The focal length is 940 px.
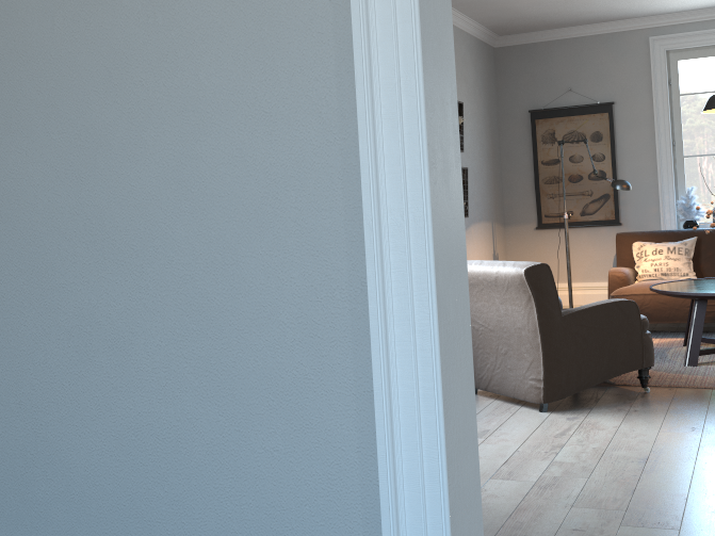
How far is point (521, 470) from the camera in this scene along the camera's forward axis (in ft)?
13.1

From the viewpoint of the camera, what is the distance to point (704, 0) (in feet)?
25.8

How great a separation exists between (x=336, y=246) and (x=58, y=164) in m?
0.74

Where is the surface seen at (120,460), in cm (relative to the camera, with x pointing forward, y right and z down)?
(219, -54, 44)

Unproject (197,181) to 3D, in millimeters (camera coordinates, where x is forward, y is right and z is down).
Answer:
(2062, -351, -190)

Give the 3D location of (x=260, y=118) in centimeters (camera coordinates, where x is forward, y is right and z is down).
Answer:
(199, -21, -32)

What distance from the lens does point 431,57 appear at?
6.17ft

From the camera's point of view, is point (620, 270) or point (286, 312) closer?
point (286, 312)

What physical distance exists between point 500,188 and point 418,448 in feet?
24.1

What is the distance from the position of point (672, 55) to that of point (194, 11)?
732cm

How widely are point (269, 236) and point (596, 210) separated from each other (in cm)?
720

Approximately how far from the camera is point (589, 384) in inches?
204

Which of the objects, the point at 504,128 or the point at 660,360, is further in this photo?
the point at 504,128

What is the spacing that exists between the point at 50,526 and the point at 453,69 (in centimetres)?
143

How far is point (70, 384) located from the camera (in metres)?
2.23

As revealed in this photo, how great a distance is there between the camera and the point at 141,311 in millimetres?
2143

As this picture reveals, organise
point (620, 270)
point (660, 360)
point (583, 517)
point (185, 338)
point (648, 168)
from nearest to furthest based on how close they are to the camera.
point (185, 338)
point (583, 517)
point (660, 360)
point (620, 270)
point (648, 168)

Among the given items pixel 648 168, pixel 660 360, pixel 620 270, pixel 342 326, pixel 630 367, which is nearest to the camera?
pixel 342 326

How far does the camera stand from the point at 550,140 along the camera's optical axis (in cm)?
888

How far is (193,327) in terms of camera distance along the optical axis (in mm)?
2092

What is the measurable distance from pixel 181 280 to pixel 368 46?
2.20 ft

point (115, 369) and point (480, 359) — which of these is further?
point (480, 359)

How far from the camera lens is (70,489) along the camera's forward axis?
88.7 inches
